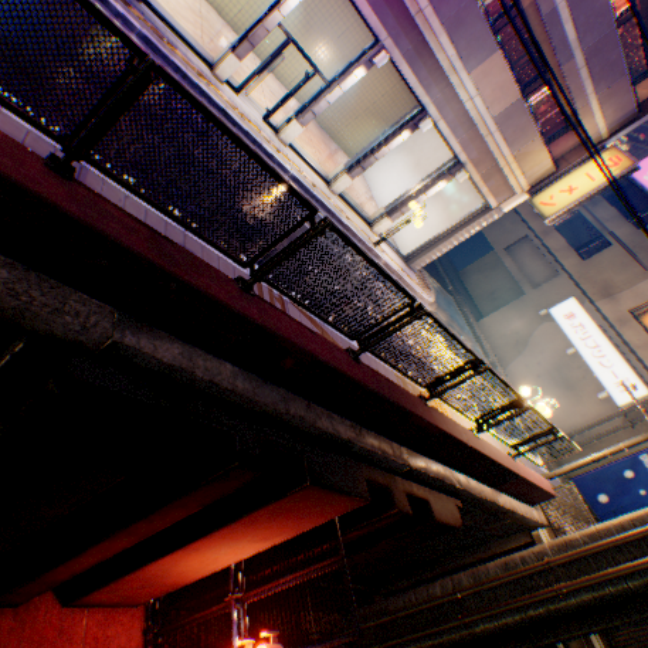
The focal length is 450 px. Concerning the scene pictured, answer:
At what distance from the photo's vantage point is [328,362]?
6.15 m

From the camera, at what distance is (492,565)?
12895 mm

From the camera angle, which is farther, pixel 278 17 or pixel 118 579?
pixel 278 17

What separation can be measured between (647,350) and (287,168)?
1992cm

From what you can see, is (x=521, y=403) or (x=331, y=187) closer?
(x=521, y=403)

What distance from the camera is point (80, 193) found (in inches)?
151

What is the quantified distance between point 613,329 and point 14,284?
26.7m

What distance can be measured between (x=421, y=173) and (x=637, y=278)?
12585mm

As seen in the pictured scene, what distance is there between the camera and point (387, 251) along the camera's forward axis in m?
18.9

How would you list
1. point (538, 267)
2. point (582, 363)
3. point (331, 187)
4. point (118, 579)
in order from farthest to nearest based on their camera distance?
point (538, 267)
point (582, 363)
point (331, 187)
point (118, 579)

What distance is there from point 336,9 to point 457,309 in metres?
16.9

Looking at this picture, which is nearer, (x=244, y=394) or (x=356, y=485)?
(x=244, y=394)

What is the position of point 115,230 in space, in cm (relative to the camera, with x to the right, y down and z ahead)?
(-190, -86, 397)

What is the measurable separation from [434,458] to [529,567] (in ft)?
16.3

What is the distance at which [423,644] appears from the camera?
43.3ft

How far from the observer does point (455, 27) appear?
41.9 feet

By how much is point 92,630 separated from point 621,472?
2255 centimetres

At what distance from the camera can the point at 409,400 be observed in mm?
7930

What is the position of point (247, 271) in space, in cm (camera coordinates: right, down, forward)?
(-137, -95, 787)

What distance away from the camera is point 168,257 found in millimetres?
4413

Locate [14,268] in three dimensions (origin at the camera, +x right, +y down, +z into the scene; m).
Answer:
(-2.73, -0.49, 3.83)

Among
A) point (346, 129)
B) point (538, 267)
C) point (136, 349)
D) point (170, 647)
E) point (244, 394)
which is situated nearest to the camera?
point (136, 349)

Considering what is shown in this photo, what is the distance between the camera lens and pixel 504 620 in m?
12.3
